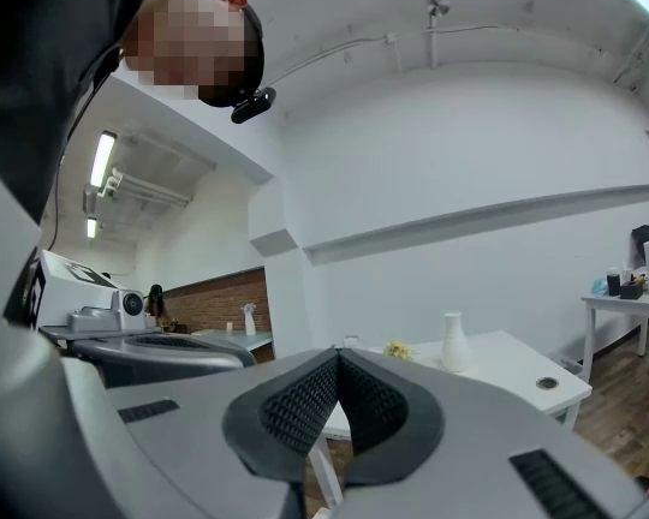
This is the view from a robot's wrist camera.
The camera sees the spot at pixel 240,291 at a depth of 7 ft.
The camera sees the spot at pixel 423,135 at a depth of 4 ft.
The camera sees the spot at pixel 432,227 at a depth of 4 ft.
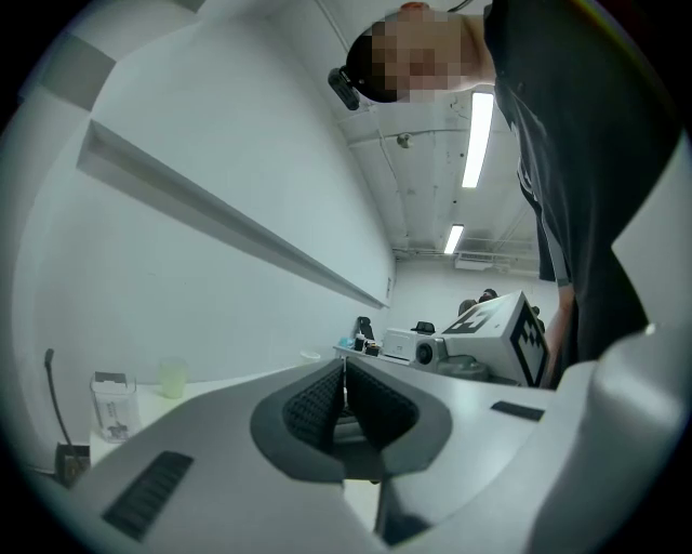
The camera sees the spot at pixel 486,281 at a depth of 13 ft.
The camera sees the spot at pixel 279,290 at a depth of 4 ft.
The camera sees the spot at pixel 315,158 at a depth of 4 ft.
